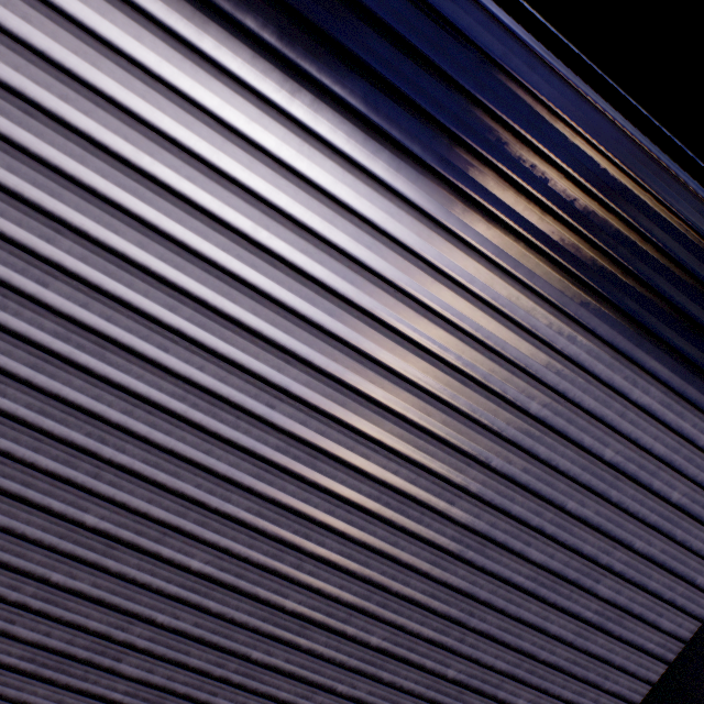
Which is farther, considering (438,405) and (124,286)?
(438,405)

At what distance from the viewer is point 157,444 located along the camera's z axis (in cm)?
129

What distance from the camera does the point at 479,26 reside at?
118 centimetres

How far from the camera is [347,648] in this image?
1535mm

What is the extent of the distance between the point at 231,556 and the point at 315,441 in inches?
22.7

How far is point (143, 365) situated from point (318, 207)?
0.83m

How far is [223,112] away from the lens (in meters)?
1.13

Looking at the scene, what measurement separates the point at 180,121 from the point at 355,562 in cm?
174

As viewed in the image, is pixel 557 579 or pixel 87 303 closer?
pixel 87 303

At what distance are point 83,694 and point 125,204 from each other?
1932 millimetres

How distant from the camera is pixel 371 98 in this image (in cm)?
117

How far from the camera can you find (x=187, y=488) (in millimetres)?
1333

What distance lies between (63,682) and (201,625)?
585 mm

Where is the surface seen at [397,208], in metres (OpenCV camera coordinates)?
(0.16, -0.51, 1.24)

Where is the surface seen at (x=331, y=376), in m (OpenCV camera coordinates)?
(-0.08, 0.09, 1.32)

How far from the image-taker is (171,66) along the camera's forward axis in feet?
3.60

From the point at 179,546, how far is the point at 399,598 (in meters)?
0.94

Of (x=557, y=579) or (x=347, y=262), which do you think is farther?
(x=557, y=579)

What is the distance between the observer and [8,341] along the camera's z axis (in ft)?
3.87

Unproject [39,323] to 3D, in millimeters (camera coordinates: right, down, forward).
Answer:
(-1049, -94, 1180)

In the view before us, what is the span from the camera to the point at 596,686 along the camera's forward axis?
1.73 m
